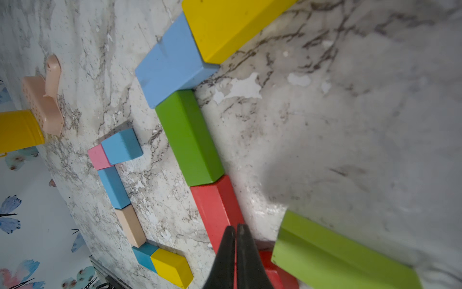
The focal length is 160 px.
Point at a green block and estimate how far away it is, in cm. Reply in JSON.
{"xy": [190, 137], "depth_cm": 10.7}
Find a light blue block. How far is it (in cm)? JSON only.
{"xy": [172, 62], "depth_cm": 9.6}
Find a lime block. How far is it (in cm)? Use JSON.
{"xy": [337, 252], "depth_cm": 8.0}
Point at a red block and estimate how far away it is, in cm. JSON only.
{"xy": [214, 200], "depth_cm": 11.2}
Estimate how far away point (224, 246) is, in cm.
7.6
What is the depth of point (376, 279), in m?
0.07
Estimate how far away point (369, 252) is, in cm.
8.0
